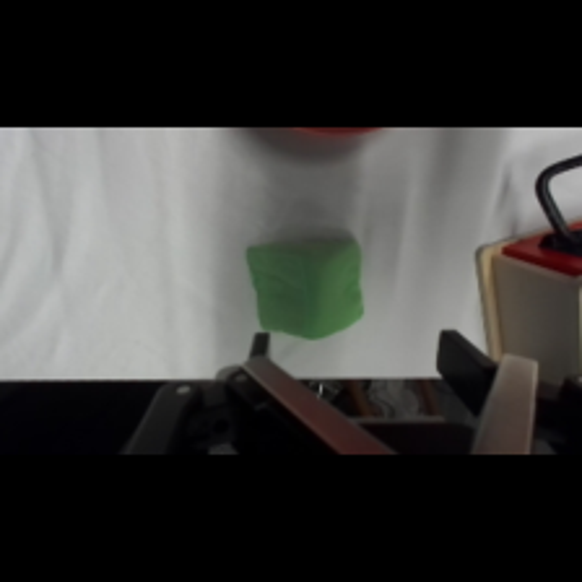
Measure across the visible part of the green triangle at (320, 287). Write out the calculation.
Actual size ≈ 9.4 cm
Opposite edges: (256, 294), (359, 284)
Size in pixels = √((359 − 256)² + (294 − 284)²) = 103 px
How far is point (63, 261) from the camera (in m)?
0.278
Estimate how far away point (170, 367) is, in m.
0.318
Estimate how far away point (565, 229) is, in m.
0.233
